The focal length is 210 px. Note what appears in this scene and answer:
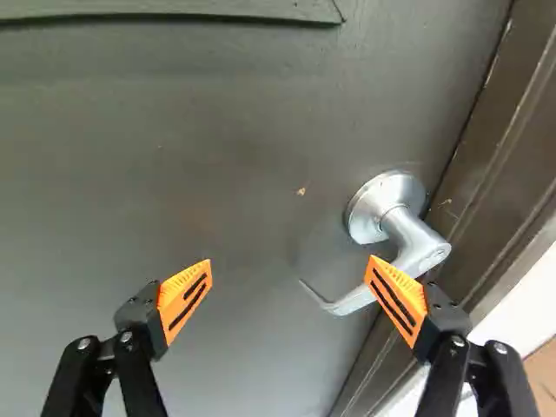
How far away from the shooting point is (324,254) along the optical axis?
0.235m

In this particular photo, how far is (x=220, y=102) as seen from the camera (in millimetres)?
132

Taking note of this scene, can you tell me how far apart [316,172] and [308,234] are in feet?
0.217

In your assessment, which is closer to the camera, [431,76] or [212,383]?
[431,76]

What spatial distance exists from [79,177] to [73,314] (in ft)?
0.491

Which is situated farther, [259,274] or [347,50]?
[259,274]

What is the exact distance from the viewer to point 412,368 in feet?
1.005

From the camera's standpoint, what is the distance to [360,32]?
13.0cm

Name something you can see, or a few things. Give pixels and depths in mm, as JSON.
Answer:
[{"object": "handle", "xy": [413, 239], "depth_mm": 168}]

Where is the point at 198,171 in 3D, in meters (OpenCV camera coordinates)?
(-0.064, -0.033, 0.152)

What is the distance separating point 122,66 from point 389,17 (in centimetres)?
16.3

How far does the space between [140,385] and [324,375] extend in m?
0.487

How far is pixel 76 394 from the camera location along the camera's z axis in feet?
0.257

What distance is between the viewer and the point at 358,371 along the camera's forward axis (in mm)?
454

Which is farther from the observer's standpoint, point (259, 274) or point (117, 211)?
point (259, 274)

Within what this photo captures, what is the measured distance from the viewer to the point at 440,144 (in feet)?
0.624

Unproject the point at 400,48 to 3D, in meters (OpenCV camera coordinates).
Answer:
(0.079, -0.116, 0.140)

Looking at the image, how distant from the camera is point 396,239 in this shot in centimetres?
18.4
